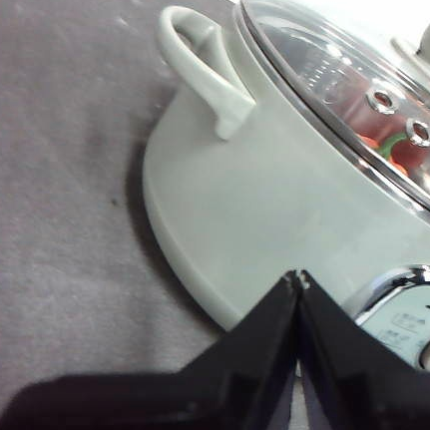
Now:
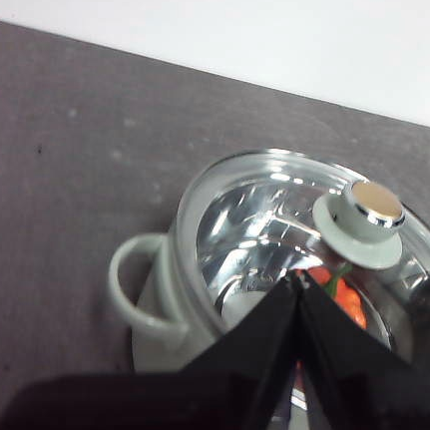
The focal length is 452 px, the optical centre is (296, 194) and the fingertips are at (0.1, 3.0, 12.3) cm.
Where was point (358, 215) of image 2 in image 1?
out of view
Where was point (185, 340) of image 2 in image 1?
[248, 119]
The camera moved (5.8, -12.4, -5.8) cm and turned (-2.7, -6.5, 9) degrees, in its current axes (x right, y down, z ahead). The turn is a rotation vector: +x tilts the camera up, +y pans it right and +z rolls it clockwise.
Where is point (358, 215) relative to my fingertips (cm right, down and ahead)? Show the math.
In image 1: out of view, so can't triangulate
Depth ~ 28.6 cm
Right of the camera = (x - centre x) * depth / focal length = (358 - 296) * 28.6 / 452 = 3.9 cm
Down from the camera = (y - centre y) * depth / focal length = (215 - 194) * 28.6 / 452 = 1.3 cm
Offset = (right, down, depth) - fingertips = (3.9, 1.3, 28.6) - (0.1, 3.0, 12.3) = (3.8, -1.7, 16.3) cm
Between the fingers? no
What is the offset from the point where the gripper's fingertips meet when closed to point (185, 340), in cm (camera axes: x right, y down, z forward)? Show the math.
In image 1: (248, 119)
Lens distortion: small
Without the rotation = (248, 119) rotated by (2.7, 6.5, -9) degrees = (286, 102)
Disparity in y = 102 - 340 = -238 px
Pixels from centre = 102 - 194 = -92 px
Depth = (focal length * move down - pixels from centre * move ahead) / disparity = (452 * (-12.4) - (-92) * (-5.8)) / (-238) = (-5604.8 - 533.6) / (-238) = -6138.4 / (-238) = 25.8 cm
Right of the camera = (x - centre x) * depth / focal length = (185 - 296) * 25.8 / 452 = -6.3 cm
Down from the camera = (y - centre y) * depth / focal length = (340 - 194) * 25.8 / 452 = 8.3 cm
Offset = (right, down, depth) - fingertips = (-6.3, 8.3, 25.8) - (0.1, 3.0, 12.3) = (-6.4, 5.3, 13.5) cm
Between the fingers? no
